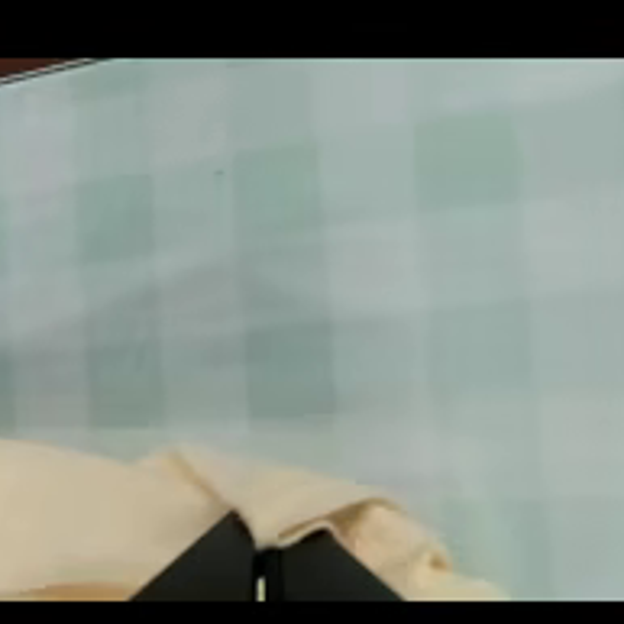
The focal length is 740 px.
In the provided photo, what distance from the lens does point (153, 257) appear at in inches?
13.39

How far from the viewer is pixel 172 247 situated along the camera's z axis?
0.34m

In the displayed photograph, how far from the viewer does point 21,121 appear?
1.199 ft

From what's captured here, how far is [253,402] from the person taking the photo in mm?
320

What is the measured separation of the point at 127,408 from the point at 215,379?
4.5 centimetres

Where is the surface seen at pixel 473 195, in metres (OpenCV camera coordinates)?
(0.065, -0.047, 0.310)

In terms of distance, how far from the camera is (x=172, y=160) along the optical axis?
34.4cm

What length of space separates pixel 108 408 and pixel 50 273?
73 mm

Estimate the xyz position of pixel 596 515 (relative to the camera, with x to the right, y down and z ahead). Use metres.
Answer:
(0.107, 0.077, 0.283)

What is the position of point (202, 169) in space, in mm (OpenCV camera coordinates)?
(-50, -65, 340)

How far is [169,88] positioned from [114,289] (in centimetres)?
9.6

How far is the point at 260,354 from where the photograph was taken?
322 millimetres

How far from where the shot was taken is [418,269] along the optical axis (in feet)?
1.02

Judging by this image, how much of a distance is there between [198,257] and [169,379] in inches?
2.25

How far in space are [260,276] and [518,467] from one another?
133 mm

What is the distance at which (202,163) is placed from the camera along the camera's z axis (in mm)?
341

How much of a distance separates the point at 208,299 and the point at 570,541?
7.01 inches

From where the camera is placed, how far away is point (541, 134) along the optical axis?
12.10 inches
